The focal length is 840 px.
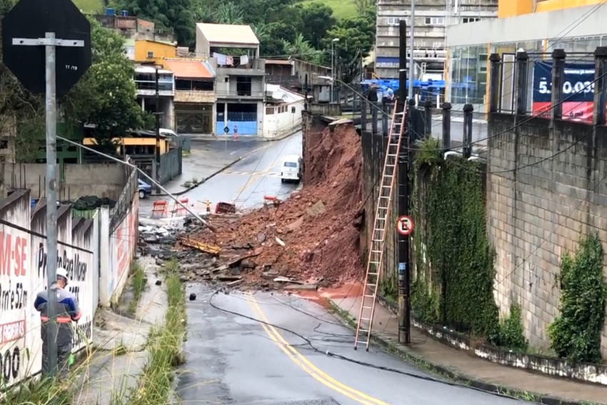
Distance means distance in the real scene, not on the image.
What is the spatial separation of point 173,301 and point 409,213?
7.37 meters

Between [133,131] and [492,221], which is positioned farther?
[133,131]

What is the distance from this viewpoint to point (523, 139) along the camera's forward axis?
55.5 ft

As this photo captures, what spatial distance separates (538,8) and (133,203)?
1768 cm

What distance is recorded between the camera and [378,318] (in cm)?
2442

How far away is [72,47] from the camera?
8.62 meters

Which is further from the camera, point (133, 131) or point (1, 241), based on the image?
point (133, 131)

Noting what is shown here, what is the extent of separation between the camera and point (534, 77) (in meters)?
16.8

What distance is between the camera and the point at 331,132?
47.2m

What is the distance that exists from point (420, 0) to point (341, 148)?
28.4 metres

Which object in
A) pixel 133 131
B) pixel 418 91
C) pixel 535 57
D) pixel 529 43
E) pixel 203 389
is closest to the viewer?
pixel 203 389

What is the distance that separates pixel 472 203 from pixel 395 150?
5516 mm

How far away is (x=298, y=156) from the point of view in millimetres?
58219

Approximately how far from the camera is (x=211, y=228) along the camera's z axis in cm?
4041

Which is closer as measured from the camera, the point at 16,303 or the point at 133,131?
the point at 16,303

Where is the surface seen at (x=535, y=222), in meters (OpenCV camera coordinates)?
(4.54, 0.39, 16.50)

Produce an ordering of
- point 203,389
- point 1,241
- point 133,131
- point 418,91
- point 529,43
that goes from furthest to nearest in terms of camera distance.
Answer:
1. point 133,131
2. point 418,91
3. point 529,43
4. point 203,389
5. point 1,241

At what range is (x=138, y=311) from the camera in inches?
925

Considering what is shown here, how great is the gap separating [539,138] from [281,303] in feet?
44.2

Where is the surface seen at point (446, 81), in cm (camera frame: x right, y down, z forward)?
(664, -559, 3912)

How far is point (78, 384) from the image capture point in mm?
7082

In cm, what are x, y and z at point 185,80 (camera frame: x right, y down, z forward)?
(-1116, -1153, 7969)

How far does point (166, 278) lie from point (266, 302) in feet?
15.3
